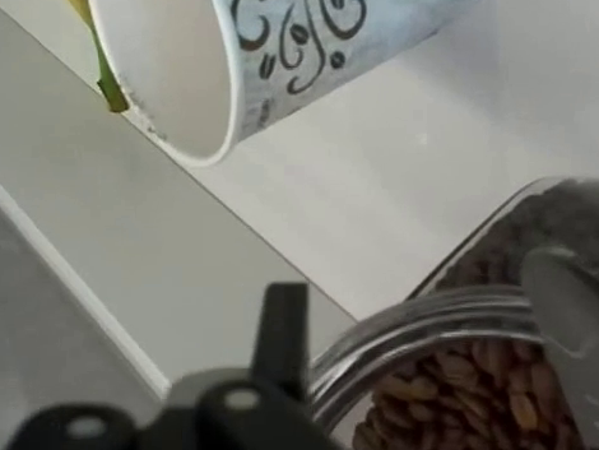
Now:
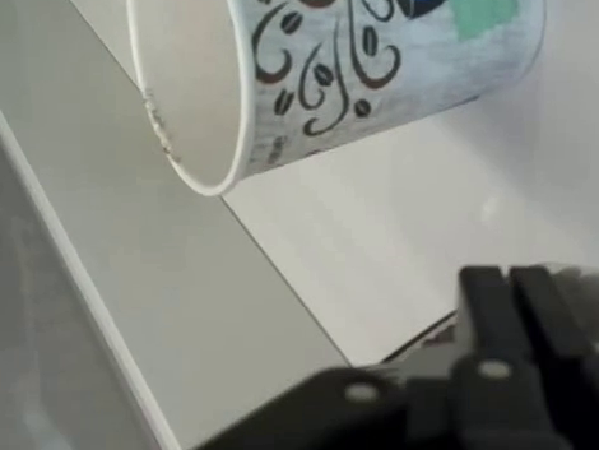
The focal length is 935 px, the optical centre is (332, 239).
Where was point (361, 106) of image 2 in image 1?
[336, 58]
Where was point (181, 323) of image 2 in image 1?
[171, 296]
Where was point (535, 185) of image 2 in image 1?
[502, 107]
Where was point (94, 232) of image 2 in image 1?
[66, 223]
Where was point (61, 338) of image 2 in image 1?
[56, 331]
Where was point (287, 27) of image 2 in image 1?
out of view
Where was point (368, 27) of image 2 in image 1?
out of view
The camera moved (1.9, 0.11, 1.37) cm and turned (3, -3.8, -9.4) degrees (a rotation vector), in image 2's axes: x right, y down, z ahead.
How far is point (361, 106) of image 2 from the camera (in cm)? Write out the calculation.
In image 1: (336, 58)
Lens distortion: small
Corrected for the turn = (336, 58) rotated by (-3, 3.8, 9.4) degrees = (423, 116)
Parallax in x = 423 - 361 = 62 px
Pixels from centre = 423 - 332 = 91 px
Depth = (focal length * move right - pixels from centre * move ahead) / parallax = (935 * 1.9 - 91 * 1.37) / 62 = (1776.5 - 124.67) / 62 = 1651.83 / 62 = 26.6 cm
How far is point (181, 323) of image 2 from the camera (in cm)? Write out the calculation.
In image 1: (171, 296)
Lens distortion: small
Corrected for the turn = (171, 296) rotated by (-3, 3.8, 9.4) degrees = (222, 322)
Parallax in x = 222 - 181 = 41 px
Pixels from centre = 222 - 332 = -110 px
Depth = (focal length * move right - pixels from centre * move ahead) / parallax = (935 * 1.9 - (-110) * 1.37) / 41 = (1776.5 - (-150.7)) / 41 = 1927.2 / 41 = 47.0 cm
